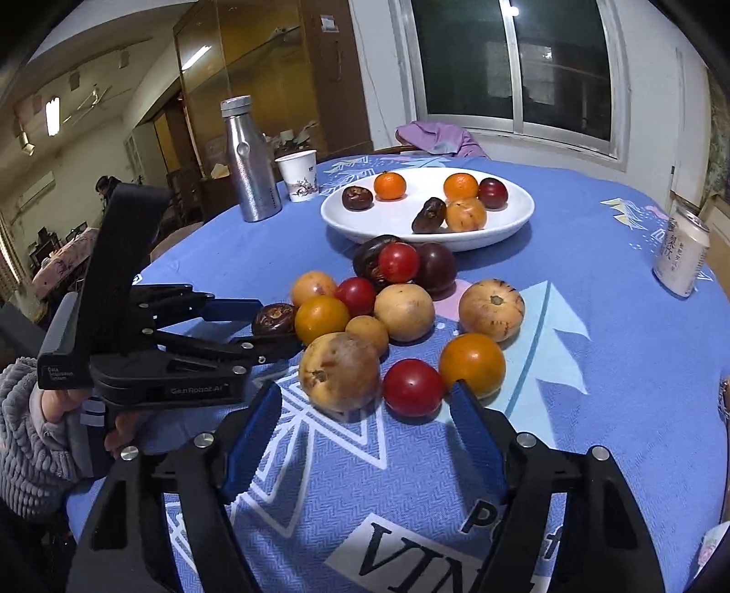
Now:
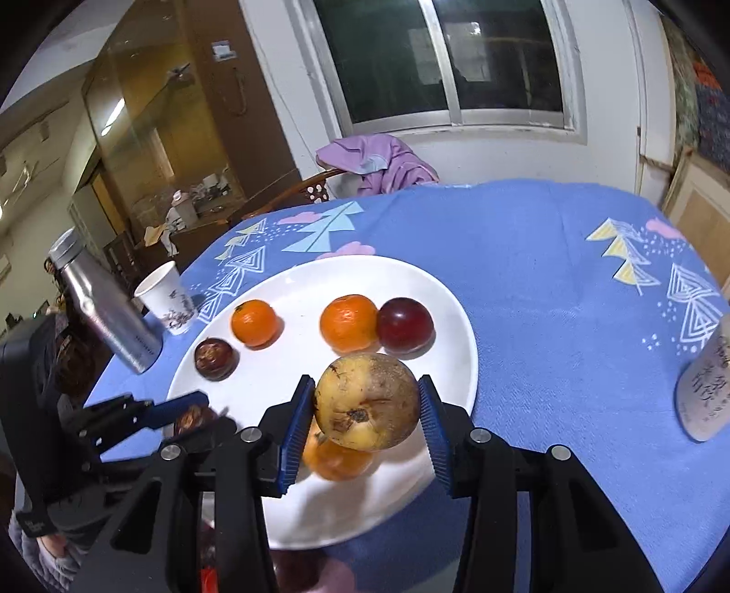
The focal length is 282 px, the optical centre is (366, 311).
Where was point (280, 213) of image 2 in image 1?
[378, 155]
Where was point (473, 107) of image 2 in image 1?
[534, 122]
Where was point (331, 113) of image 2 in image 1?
[411, 101]
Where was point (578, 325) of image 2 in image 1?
[587, 225]
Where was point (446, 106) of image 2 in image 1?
[511, 116]
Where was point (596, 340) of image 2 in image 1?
[598, 233]
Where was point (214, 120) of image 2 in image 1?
[313, 80]
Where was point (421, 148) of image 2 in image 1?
[485, 146]
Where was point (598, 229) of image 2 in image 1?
[610, 200]
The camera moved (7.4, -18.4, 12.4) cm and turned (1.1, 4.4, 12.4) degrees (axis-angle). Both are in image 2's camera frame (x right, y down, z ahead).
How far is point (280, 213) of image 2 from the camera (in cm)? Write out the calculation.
Match in image 1: (378, 155)
Lens distortion: too large to triangulate
Depth by eye ≈ 53.3 cm
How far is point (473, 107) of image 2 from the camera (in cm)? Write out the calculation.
Match in image 1: (534, 122)
Lens distortion: too large to triangulate
Depth by eye ≈ 94.4 cm
